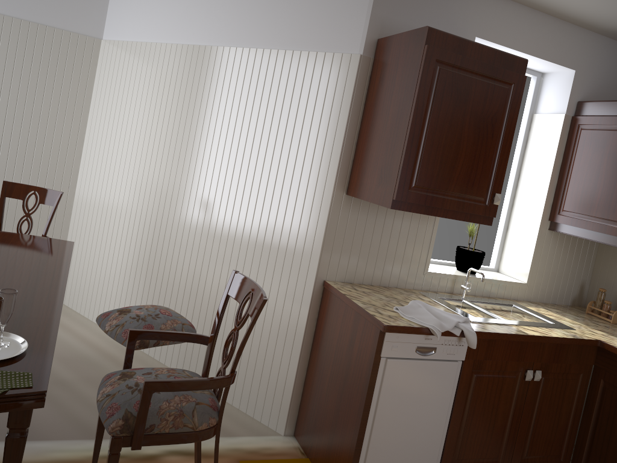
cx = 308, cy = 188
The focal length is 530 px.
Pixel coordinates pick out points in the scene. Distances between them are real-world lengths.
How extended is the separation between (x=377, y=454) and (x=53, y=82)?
3.21 metres

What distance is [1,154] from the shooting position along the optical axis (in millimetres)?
3721

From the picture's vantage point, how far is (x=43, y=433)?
2.33m

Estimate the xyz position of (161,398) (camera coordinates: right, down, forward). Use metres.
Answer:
(-0.45, 0.65, 1.64)

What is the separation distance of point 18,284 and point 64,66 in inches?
92.5

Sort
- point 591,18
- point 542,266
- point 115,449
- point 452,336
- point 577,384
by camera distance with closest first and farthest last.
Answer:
point 115,449 < point 452,336 < point 577,384 < point 591,18 < point 542,266

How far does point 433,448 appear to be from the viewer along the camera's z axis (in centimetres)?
231

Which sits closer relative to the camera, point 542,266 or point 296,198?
point 296,198

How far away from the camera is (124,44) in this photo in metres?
3.69

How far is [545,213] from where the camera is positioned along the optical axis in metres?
3.16

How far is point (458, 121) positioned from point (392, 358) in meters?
1.04

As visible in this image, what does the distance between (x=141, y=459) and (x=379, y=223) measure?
5.03 feet

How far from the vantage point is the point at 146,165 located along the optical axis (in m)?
3.47

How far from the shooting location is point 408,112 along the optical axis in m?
2.24

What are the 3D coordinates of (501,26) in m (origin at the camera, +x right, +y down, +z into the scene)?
(1.04, -0.87, 2.87)

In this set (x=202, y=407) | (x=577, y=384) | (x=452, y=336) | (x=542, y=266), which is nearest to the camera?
(x=202, y=407)

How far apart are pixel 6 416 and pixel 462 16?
292 cm

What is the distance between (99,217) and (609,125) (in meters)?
3.26

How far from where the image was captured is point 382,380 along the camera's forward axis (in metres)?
2.17

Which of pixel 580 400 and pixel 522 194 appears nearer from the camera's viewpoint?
pixel 580 400

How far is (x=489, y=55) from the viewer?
2339mm

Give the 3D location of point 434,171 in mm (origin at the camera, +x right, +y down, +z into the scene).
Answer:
(540, -75, 2290)

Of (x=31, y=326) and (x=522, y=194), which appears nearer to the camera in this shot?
(x=31, y=326)
